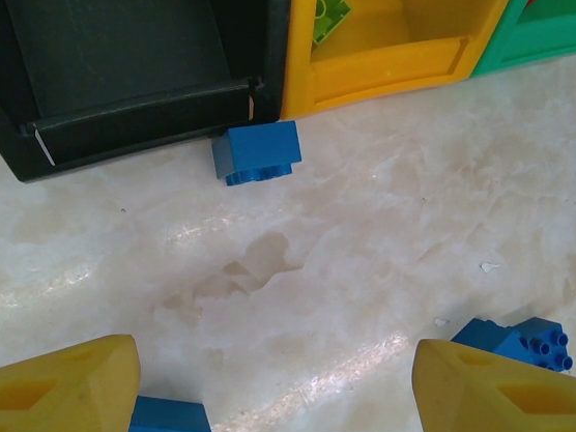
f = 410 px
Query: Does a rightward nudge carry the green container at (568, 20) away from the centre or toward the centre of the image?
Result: Away from the centre
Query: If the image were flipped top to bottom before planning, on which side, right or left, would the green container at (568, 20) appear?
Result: Right
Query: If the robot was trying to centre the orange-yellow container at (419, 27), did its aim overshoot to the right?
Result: No
